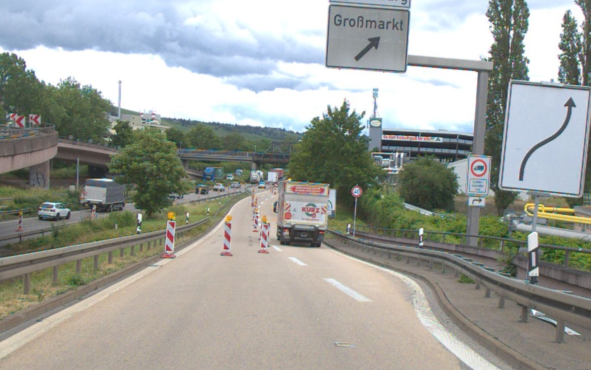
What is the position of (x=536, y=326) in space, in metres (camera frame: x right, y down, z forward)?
(3.54, 1.99, 11.63)

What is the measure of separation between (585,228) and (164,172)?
36568 mm

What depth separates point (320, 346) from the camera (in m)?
9.87

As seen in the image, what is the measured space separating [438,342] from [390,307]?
13.9 feet

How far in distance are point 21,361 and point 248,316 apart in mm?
4710

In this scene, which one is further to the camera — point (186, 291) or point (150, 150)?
point (150, 150)

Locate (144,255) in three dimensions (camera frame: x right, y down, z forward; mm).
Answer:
(-4747, 2130, 25343)

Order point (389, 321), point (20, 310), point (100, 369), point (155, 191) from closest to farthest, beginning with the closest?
point (100, 369), point (20, 310), point (389, 321), point (155, 191)

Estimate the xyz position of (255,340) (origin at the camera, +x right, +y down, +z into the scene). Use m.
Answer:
(-0.52, 1.89, 10.16)

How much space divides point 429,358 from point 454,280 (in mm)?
11341

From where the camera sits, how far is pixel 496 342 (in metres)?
9.84

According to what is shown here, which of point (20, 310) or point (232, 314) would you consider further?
point (232, 314)

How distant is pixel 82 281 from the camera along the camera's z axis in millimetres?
15602

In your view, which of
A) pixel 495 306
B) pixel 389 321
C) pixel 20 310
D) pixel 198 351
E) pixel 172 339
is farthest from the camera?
pixel 495 306

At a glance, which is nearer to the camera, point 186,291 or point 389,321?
point 389,321

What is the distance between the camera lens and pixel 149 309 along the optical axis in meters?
13.1

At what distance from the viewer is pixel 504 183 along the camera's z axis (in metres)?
12.2

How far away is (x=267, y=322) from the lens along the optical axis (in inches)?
472

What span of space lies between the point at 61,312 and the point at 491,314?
6741 mm

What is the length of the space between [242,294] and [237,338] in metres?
5.91

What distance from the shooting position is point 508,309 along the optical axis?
1375cm

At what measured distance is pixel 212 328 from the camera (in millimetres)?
11085

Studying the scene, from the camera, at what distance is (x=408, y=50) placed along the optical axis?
88.3ft
